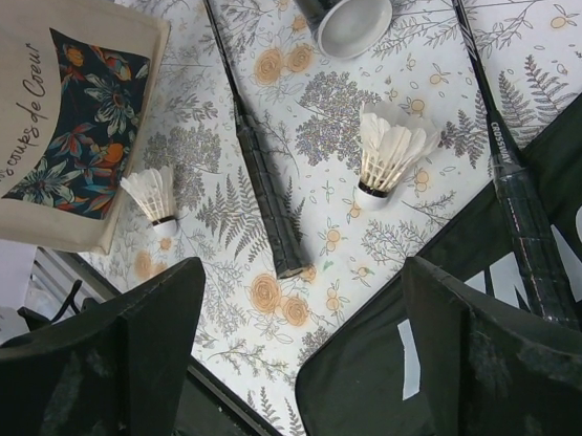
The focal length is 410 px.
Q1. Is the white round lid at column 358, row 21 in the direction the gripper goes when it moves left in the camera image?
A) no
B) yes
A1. A

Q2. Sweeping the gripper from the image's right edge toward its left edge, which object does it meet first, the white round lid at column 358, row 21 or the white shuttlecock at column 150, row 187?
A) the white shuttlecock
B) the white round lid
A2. B

